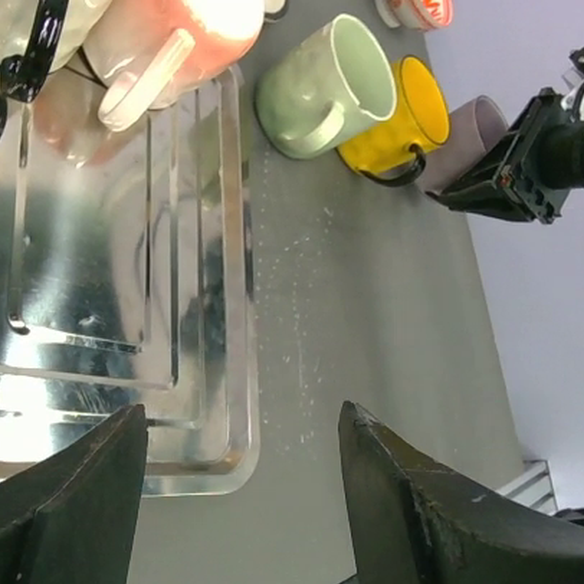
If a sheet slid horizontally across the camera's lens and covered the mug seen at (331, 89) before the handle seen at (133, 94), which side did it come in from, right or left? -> right
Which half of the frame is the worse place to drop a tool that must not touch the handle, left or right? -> left
